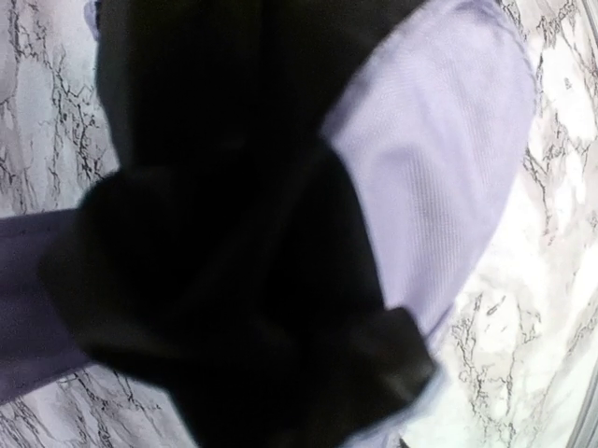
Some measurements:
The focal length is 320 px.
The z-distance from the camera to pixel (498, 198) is 0.12 meters.
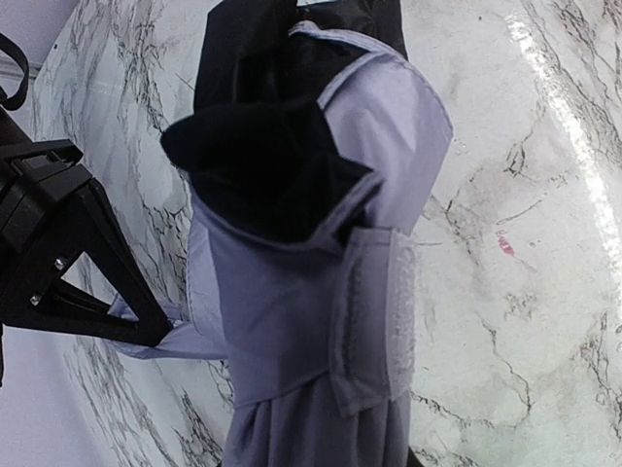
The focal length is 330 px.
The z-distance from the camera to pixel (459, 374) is 0.13 meters.
